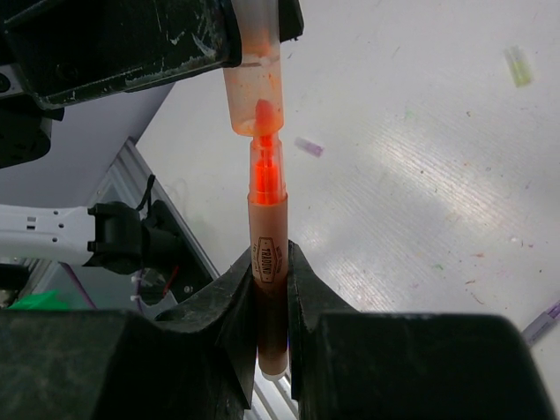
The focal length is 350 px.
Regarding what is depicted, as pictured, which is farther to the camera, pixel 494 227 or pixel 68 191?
pixel 68 191

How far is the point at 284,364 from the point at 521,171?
0.316m

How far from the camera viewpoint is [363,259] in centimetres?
39.2

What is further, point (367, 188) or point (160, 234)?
point (160, 234)

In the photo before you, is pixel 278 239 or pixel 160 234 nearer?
pixel 278 239

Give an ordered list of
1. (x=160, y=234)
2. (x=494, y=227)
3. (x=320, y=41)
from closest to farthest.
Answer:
(x=494, y=227) < (x=320, y=41) < (x=160, y=234)

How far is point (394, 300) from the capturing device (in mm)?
364

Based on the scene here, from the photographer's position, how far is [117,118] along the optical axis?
2.247 feet

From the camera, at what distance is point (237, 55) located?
0.065 metres

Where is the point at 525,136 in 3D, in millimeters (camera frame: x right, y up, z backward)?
(237, 71, -326)

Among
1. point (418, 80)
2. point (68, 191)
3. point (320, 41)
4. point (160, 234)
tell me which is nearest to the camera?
point (418, 80)

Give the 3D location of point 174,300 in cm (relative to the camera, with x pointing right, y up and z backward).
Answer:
(-16.6, -14.2, -54.6)

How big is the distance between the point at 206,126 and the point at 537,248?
0.496 metres

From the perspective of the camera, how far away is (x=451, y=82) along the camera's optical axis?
376 mm

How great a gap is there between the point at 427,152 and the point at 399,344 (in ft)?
1.256

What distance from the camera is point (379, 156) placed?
0.407 m

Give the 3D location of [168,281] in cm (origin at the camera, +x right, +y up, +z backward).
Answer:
(-17.7, -11.4, -54.9)

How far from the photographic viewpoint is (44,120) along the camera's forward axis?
8.40 inches

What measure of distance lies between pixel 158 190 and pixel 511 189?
54.1 cm

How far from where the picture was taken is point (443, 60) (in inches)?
15.22

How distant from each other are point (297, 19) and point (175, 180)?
580 mm

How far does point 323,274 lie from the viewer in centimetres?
41.7

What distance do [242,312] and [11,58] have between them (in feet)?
0.362
